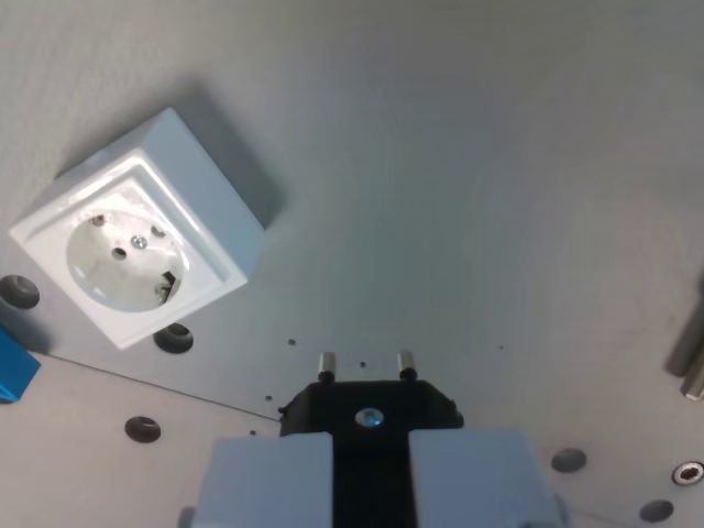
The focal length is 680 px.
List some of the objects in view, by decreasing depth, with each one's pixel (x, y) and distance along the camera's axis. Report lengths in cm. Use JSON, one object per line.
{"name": "metal screw", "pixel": [140, 242], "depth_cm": 25.7}
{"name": "white power socket", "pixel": [147, 231], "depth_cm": 25.5}

